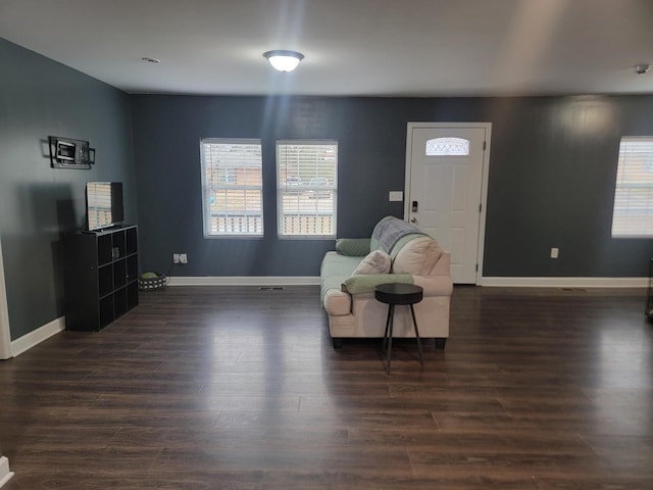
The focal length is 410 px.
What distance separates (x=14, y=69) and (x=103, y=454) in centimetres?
299

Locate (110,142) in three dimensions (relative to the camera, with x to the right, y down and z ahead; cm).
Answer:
(-246, -117, 470)

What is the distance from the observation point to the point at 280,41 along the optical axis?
3.10 meters

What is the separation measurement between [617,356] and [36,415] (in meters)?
4.14

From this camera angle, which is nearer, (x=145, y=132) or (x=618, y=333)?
(x=618, y=333)

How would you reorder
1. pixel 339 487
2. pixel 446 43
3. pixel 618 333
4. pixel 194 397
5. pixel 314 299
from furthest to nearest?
pixel 314 299 > pixel 618 333 > pixel 446 43 > pixel 194 397 > pixel 339 487

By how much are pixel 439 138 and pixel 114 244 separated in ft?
13.2

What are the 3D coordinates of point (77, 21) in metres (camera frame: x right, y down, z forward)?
(-1.67, -1.49, 2.75)

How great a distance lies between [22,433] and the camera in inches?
88.4

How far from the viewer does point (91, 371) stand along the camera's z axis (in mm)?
3023

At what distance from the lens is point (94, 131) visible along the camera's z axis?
14.3 ft

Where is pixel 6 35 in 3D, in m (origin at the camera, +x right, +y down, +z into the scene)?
(-2.35, -1.54, 3.03)

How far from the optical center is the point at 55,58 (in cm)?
362

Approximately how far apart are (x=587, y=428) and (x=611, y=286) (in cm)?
384

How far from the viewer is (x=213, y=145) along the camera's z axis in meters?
5.35

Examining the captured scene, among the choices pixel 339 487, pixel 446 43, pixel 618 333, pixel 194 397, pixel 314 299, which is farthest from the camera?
pixel 314 299

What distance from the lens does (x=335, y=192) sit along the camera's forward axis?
214 inches

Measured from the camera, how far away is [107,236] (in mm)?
3992

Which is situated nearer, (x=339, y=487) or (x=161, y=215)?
(x=339, y=487)

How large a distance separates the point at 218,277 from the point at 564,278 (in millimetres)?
4594

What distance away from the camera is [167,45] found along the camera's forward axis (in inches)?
127

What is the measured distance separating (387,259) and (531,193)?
2952 millimetres

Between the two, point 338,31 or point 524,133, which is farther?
point 524,133
